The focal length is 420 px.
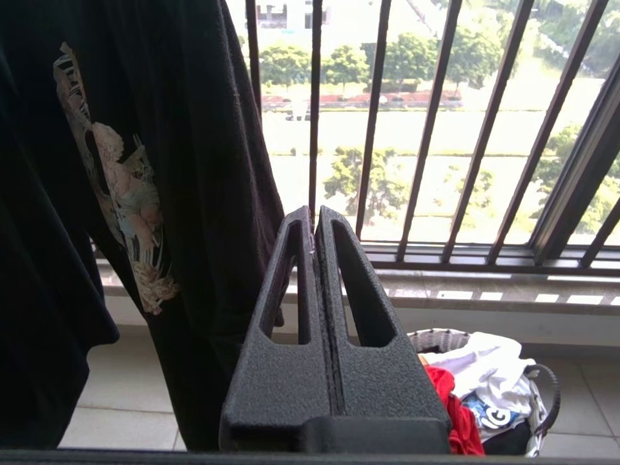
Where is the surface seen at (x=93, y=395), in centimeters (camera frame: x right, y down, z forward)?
(-65.1, 49.1, 120.0)

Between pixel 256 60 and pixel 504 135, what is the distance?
1.898 feet

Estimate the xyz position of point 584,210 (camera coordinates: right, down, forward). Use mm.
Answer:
(687, -56, 1111)

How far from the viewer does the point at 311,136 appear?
956 mm

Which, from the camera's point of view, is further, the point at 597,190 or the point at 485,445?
the point at 597,190

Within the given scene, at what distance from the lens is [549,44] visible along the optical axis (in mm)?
850

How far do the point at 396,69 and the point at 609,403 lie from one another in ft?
3.664

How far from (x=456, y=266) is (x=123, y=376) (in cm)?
104.2

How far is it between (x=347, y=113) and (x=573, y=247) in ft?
2.589

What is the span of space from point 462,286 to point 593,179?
1.317 ft

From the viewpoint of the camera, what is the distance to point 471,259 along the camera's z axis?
1202mm

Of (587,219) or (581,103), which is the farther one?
(587,219)

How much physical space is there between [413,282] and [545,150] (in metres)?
0.458

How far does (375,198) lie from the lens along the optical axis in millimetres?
1105

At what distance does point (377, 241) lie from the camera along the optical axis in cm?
121.8

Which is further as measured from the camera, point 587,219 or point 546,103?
point 587,219

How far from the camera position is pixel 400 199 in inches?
43.57

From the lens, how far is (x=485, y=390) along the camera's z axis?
0.909 m

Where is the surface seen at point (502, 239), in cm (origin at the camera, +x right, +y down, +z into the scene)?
(50.3, 1.8, 114.9)

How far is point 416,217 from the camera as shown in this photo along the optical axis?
1.153 meters

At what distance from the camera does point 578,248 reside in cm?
123.9
